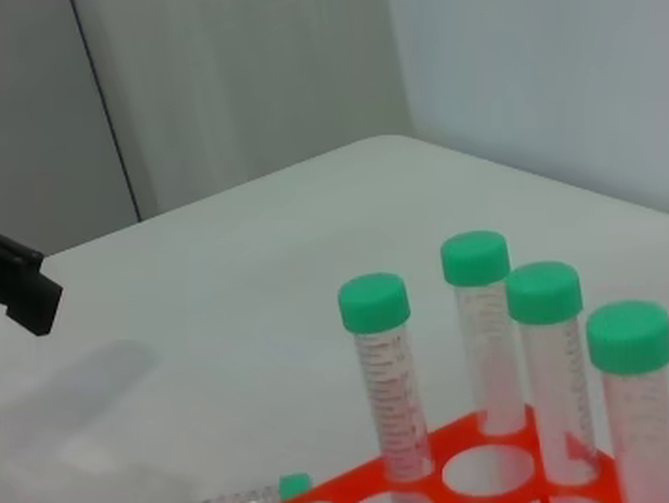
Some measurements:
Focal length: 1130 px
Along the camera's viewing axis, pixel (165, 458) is 0.53 m out.
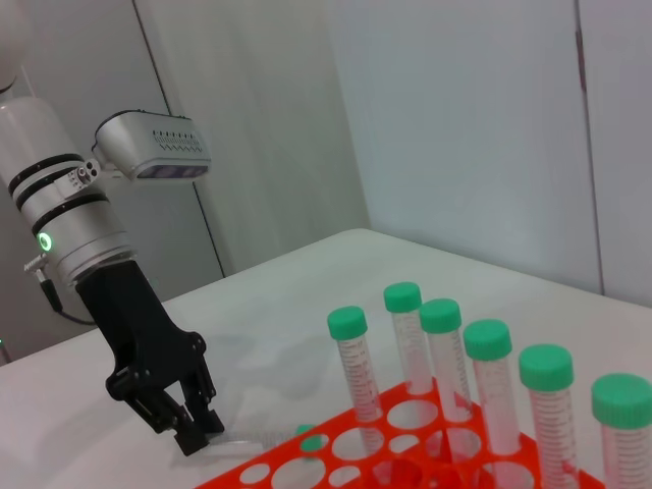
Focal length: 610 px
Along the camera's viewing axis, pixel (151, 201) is 2.28 m out.
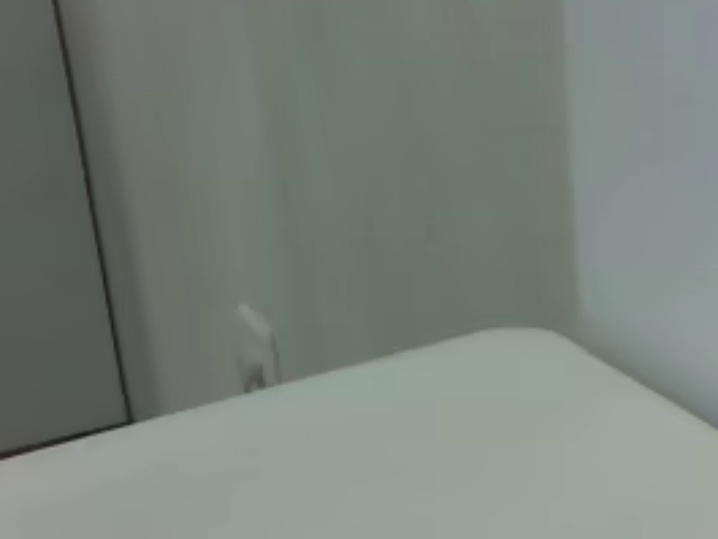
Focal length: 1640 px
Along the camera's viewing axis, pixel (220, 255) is 1.79 m out.
